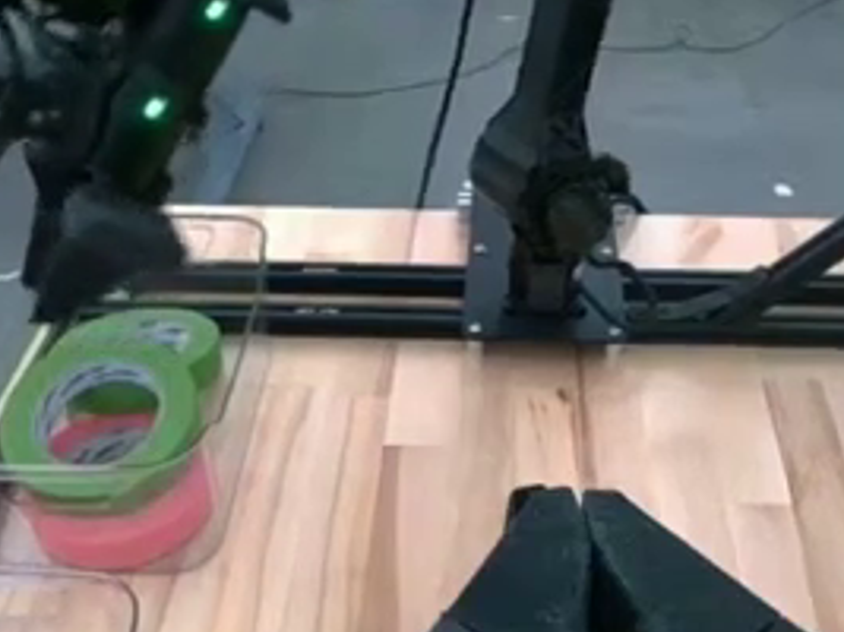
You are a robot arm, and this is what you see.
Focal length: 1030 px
Query: Estimate the green tape roll at (93, 368)'s real width, not how big it looks in the image.
Result: 0.126 metres
Query: Estimate the distance between the camera and the pink roll at (121, 541).
Result: 0.624 metres
Query: Straight-line distance, the green tape roll at (93, 368) to the pink roll at (121, 541)?
Result: 0.128 metres
